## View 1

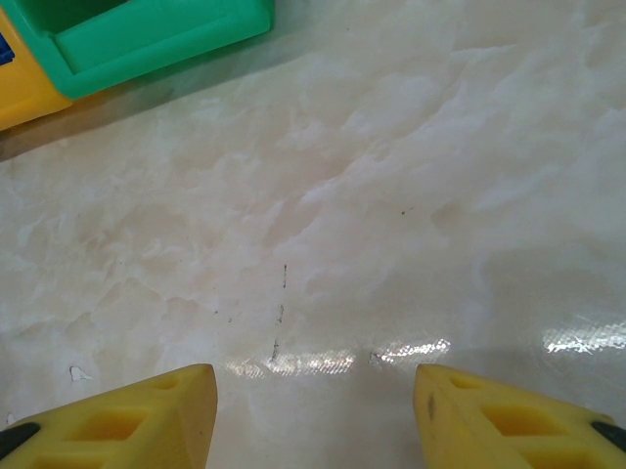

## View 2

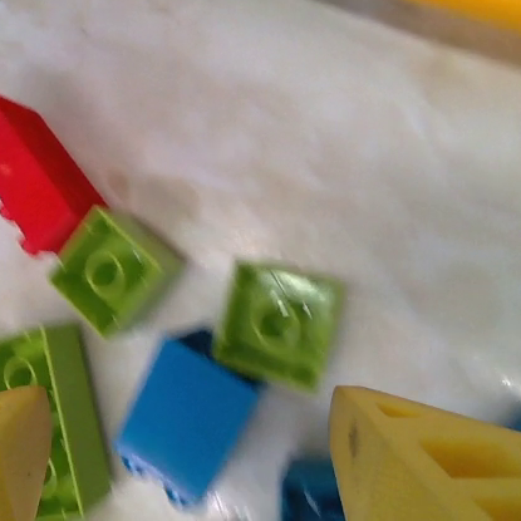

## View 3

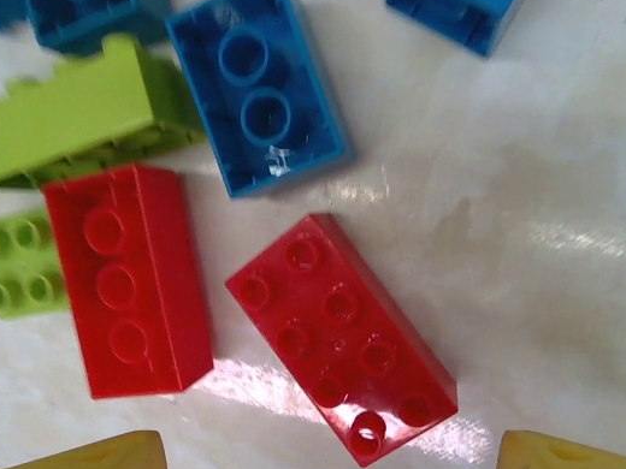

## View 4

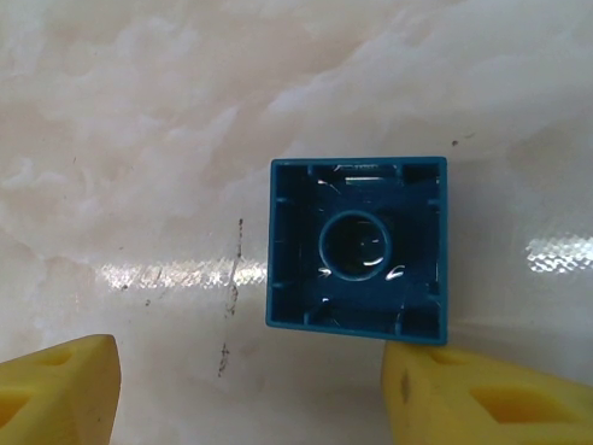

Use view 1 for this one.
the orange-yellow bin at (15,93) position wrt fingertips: Left 0.162 m, up 0.054 m, forward 0.153 m
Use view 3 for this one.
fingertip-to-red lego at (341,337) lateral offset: Right 0.003 m
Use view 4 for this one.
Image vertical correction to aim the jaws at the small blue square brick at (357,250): Up
